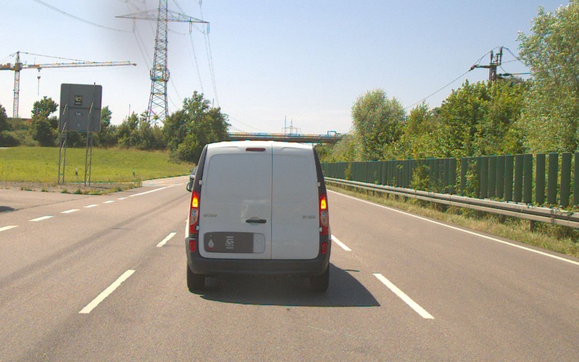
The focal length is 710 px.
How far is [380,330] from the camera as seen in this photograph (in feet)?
22.1

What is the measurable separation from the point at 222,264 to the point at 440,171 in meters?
19.2

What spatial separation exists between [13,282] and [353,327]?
455 centimetres

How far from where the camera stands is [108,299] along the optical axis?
26.2 ft

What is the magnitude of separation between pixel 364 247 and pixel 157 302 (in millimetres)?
6605

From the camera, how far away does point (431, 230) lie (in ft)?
59.7

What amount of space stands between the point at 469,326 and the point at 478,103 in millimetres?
25499

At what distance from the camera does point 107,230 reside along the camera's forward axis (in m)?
16.1

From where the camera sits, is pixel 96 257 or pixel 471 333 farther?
pixel 96 257

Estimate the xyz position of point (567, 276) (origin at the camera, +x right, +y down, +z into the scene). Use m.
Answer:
(4.03, 1.32, 10.51)

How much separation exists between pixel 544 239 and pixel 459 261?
4614 mm

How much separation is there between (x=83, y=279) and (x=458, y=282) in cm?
499

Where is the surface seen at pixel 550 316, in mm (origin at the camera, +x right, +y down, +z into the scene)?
(2725, 1344, 7567)

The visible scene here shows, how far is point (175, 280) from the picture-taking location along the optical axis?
9.36 m

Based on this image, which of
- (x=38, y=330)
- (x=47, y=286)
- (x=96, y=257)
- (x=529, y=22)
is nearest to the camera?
(x=38, y=330)

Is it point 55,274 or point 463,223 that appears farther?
point 463,223

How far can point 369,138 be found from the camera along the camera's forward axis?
176 ft

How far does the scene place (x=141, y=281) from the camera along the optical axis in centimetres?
941

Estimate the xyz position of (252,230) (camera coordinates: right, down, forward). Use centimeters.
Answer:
(-42, 54, 822)

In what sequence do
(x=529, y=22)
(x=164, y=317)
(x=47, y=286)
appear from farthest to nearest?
(x=529, y=22), (x=47, y=286), (x=164, y=317)

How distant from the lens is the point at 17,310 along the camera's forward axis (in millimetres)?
7421

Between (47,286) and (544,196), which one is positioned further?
(544,196)

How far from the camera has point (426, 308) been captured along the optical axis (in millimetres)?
7803
